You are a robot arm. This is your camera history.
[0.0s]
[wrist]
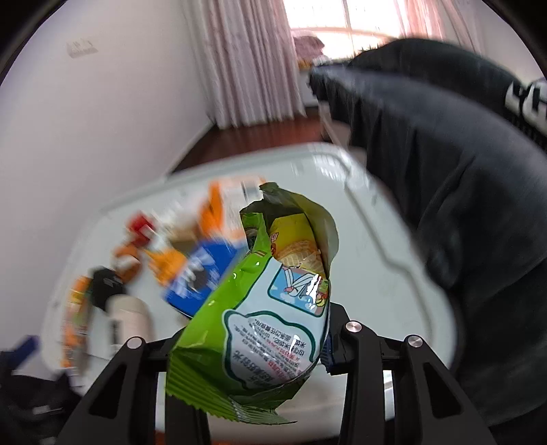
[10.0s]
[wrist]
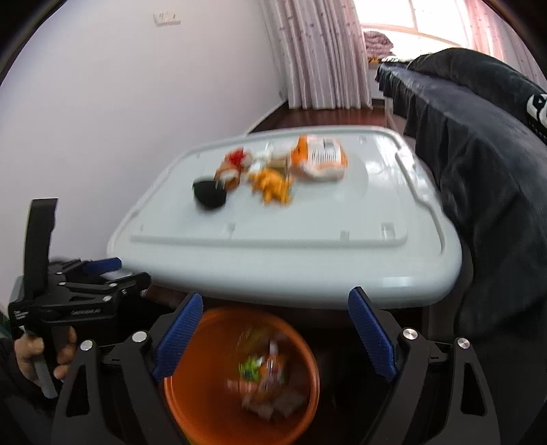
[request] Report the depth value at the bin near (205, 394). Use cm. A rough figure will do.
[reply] 32 cm
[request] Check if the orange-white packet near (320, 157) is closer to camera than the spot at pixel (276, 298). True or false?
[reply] false
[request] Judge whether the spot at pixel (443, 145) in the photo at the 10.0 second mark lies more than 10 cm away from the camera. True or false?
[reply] true
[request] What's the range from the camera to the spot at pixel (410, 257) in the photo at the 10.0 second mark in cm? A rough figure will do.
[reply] 21 cm
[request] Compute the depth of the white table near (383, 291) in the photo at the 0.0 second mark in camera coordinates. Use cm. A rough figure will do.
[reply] 19 cm
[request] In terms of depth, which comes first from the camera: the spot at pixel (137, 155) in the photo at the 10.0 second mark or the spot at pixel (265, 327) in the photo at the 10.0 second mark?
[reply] the spot at pixel (265, 327) in the photo at the 10.0 second mark
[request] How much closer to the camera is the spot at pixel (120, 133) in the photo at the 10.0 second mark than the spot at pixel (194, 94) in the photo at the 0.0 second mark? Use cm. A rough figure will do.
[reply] 84 cm
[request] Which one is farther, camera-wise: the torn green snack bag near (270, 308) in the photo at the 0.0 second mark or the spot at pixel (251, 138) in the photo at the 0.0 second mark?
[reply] the spot at pixel (251, 138) in the photo at the 0.0 second mark
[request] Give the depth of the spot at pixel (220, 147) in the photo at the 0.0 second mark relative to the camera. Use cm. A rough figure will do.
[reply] 152 cm
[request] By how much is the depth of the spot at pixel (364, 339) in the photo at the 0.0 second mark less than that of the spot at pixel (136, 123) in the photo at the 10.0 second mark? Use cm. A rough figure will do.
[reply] 52 cm
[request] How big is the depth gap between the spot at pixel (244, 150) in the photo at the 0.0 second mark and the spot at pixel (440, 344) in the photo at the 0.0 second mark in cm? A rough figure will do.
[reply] 127 cm
